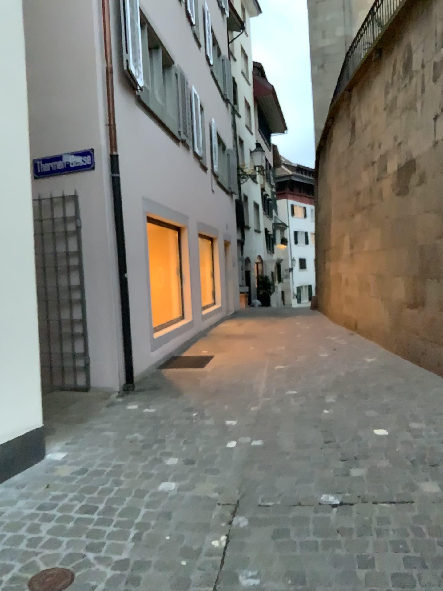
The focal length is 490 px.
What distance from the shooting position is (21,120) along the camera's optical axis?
3.23 m

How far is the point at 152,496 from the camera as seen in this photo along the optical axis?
2816mm

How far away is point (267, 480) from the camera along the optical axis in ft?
9.75

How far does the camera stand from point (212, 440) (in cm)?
366

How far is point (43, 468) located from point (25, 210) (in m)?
1.66

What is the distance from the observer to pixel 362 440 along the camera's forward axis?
3451mm

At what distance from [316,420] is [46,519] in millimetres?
2184

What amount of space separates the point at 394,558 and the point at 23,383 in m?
2.36

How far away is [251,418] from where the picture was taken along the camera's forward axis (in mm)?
4156

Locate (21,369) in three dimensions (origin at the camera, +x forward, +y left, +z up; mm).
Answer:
(3195, 1290, -519)

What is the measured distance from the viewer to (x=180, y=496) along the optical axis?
2818 millimetres

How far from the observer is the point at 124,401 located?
4.77 metres

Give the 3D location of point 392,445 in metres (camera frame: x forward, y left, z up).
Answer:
(3.32, -1.15, -1.05)

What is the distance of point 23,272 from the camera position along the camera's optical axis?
320 centimetres

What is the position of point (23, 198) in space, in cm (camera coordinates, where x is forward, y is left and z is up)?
(320, 128, 58)

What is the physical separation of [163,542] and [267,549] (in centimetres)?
50

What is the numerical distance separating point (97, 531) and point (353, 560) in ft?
4.04
